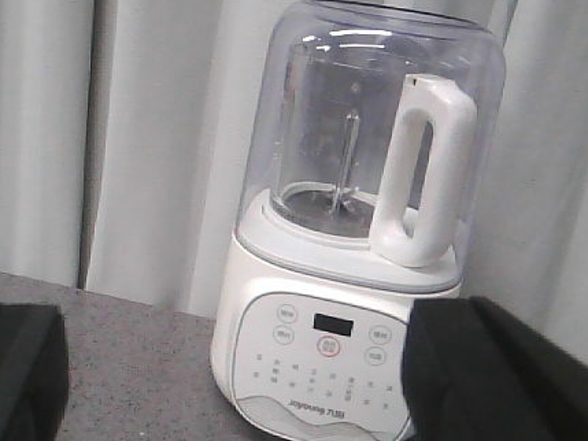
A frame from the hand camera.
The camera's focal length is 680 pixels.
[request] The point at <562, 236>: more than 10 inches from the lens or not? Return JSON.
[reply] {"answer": true}
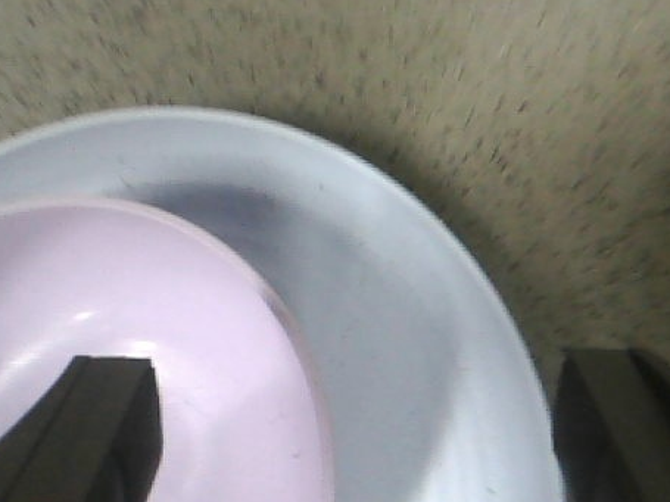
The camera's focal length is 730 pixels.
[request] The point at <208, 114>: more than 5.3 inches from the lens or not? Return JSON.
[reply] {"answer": true}
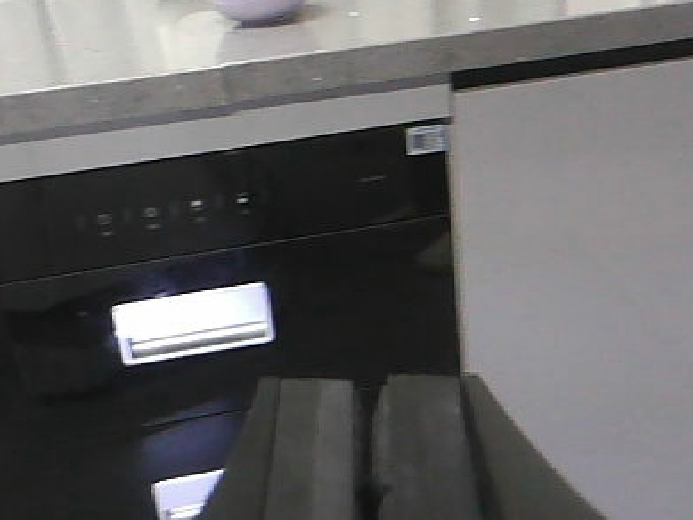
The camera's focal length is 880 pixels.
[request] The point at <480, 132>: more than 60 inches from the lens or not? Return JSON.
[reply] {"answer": false}
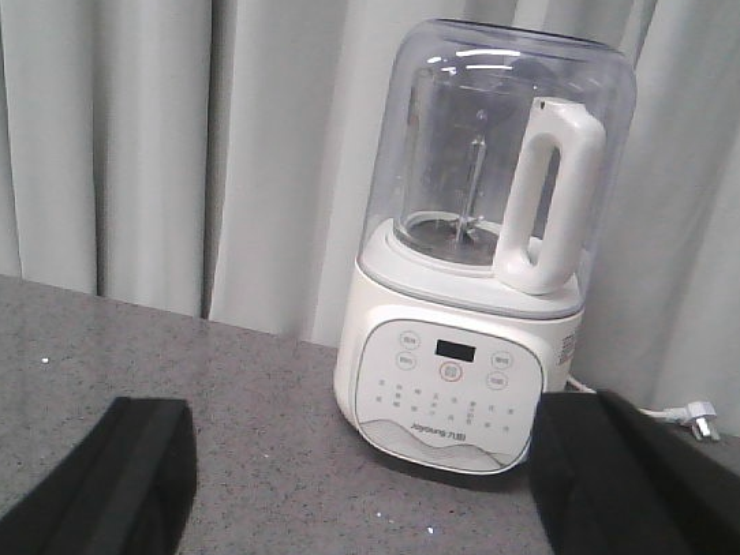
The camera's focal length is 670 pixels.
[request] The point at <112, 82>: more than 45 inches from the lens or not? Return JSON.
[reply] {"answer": false}
